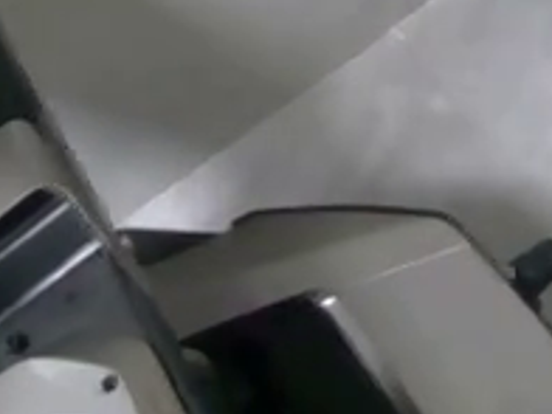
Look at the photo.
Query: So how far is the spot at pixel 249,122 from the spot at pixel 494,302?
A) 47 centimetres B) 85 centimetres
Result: A)
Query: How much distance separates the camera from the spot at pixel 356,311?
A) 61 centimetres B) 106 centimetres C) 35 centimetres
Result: A)
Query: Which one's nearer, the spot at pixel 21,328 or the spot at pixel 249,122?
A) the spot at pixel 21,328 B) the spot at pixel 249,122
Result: A)
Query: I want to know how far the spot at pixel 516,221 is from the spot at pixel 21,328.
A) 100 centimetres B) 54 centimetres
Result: B)
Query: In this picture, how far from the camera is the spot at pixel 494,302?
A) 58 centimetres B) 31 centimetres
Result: A)
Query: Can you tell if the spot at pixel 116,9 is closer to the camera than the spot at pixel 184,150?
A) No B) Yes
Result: B)
